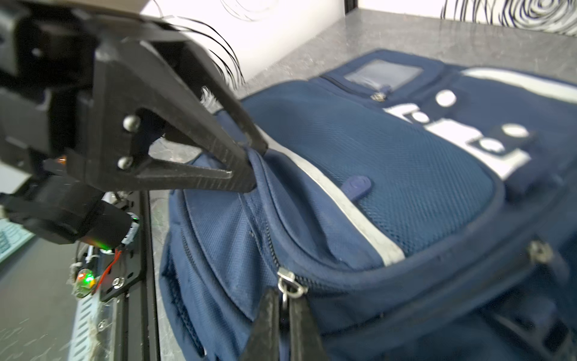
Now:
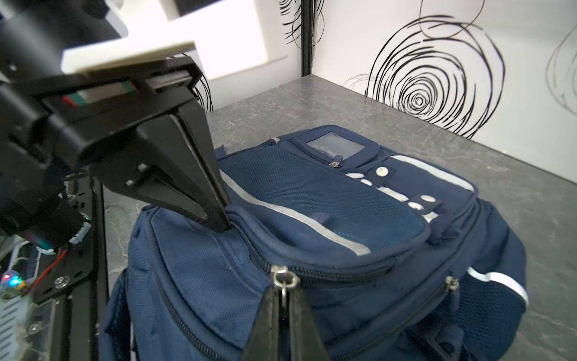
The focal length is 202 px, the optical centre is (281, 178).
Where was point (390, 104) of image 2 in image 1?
[487, 19]
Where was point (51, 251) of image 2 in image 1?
[110, 251]
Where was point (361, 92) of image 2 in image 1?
[435, 14]
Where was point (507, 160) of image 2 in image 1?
out of view
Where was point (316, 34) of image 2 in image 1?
out of view
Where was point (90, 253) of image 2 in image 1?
[138, 254]
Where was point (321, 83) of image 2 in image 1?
[372, 16]
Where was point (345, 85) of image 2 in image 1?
[408, 11]
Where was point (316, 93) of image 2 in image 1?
[366, 31]
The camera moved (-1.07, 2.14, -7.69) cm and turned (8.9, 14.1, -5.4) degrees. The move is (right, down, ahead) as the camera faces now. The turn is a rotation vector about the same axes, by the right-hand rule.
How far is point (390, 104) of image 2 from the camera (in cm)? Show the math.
Match in image 1: (487, 19)
Lens distortion: small, but non-square pixels can throw off triangulation
Depth by eye ≈ 61.3 cm
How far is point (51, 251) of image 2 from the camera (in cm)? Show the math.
Match in image 1: (110, 251)
Lens distortion: small
Without the rotation = (110, 251) rotated by (-8.9, -14.1, 5.4) degrees = (-35, 294)
Disparity in x = -35 - 51 = -86 px
Pixels from centre = -35 - 281 = -316 px
Depth = (focal length × move right - pixels from centre × move ahead) / disparity = (202 × (-1.07) - (-316) × (-7.69)) / (-86) = (-216.14 - 2430.04) / (-86) = -2646.18 / (-86) = 30.8 cm
